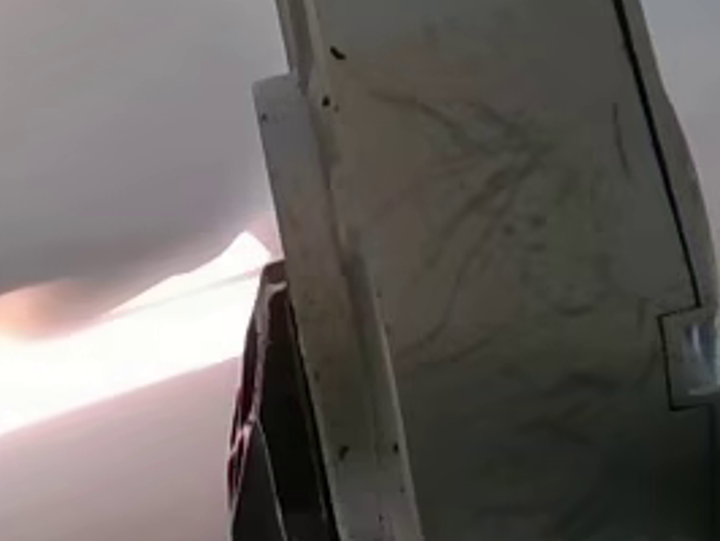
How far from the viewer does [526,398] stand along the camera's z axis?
93 mm

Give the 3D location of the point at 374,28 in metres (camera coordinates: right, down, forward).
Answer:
(0.001, -0.022, 0.101)

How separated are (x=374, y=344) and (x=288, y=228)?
0.019 meters

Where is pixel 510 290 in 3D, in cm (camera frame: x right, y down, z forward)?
(1.3, 0.2, 9.3)

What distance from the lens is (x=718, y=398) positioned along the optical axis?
96mm

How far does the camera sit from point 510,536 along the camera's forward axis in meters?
0.094

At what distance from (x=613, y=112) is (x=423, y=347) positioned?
1.05 inches

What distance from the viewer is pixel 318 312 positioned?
10.2 centimetres

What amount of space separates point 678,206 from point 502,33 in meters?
0.022

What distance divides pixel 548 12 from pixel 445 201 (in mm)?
21

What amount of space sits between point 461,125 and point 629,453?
32 mm

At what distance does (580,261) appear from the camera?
9.4cm

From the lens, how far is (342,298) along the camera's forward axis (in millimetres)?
99

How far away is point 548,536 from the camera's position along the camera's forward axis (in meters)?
0.096

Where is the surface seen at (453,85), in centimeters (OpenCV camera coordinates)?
(0.8, -1.7, 9.8)

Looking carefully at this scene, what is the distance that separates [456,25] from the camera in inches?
3.97

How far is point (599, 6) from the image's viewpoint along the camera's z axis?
0.332ft
